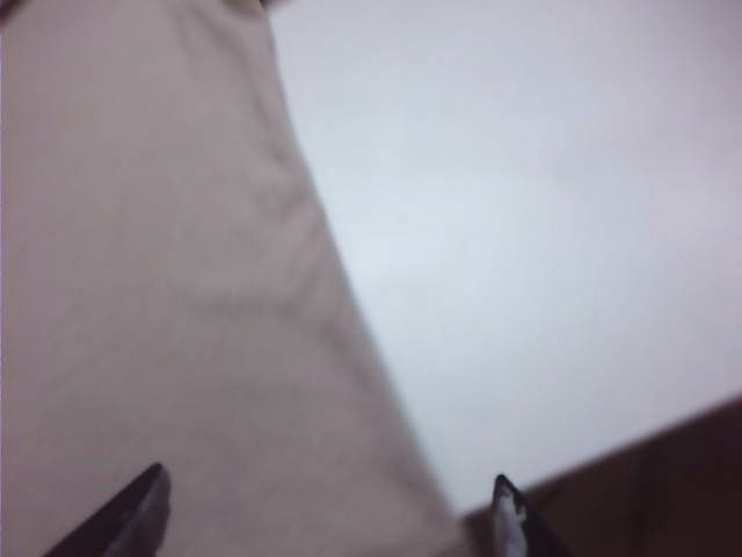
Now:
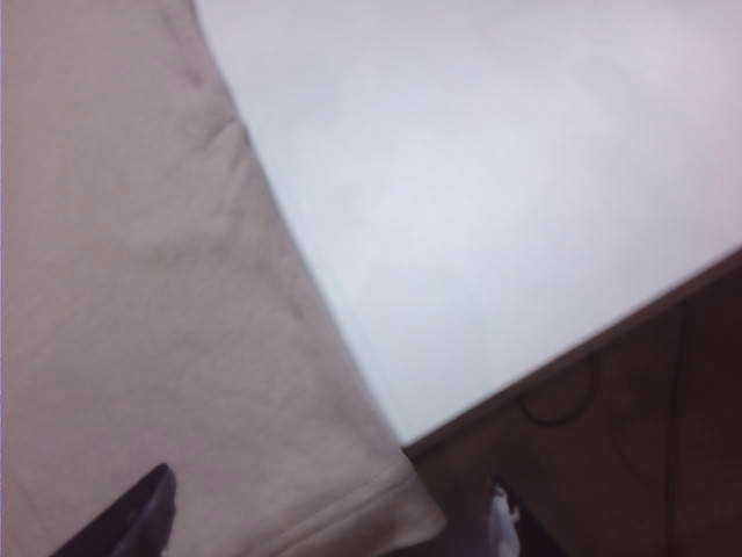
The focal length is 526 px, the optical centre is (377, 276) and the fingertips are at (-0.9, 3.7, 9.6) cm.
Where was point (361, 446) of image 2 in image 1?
[415, 512]
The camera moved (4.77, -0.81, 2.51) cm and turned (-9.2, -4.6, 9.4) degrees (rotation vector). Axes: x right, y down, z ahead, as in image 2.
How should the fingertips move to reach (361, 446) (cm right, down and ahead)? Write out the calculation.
In image 1: (415, 512)
Lens distortion: small
Without the rotation = (415, 512) rotated by (9.2, 4.6, -9.4) degrees = (484, 407)
Parallax in x = 484 - 361 = 123 px
Pixels from centre = 484 - 377 = 107 px
Depth = (focal length * move right - pixels from centre * move ahead) / parallax = (526 * 4.77 - 107 * 2.51) / 123 = (2509.02 - 268.57) / 123 = 2240.45 / 123 = 18.2 cm
Right of the camera = (x - centre x) * depth / focal length = (361 - 377) * 18.2 / 526 = -0.6 cm
Down from the camera = (y - centre y) * depth / focal length = (446 - 276) * 18.2 / 526 = 5.9 cm
From the fingertips = (right, down, depth) - fingertips = (-0.6, 5.9, 18.2) - (-0.9, 3.7, 9.6) = (0.3, 2.2, 8.6) cm
Between the fingers? no
